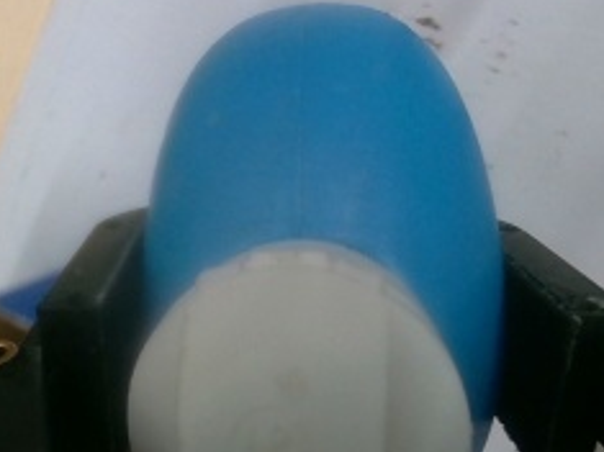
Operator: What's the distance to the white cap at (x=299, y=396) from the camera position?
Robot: About 0.061 meters
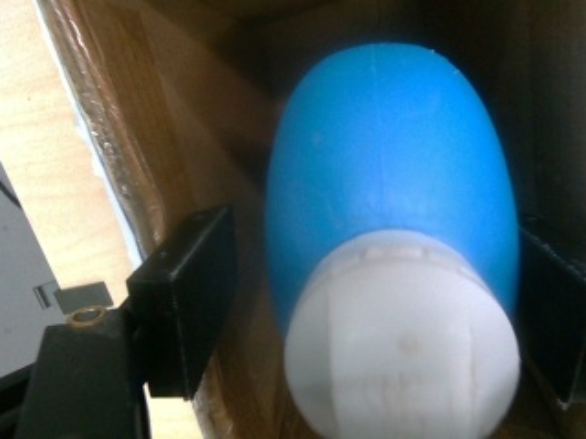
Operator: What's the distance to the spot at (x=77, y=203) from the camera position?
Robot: About 0.291 meters
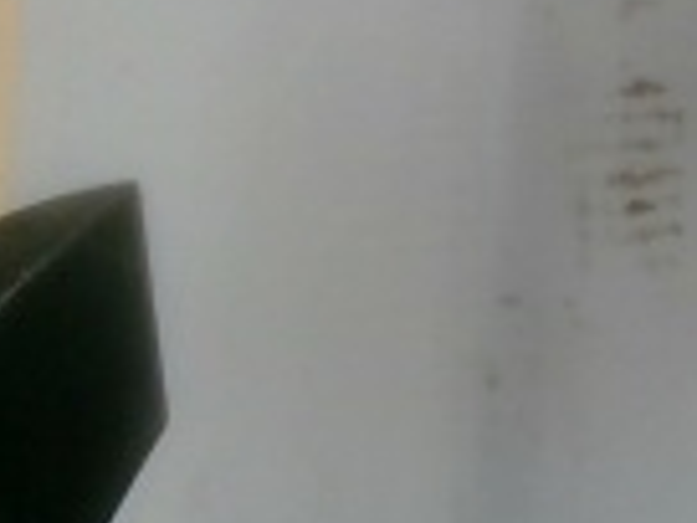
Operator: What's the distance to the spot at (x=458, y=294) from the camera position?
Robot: About 0.428 meters
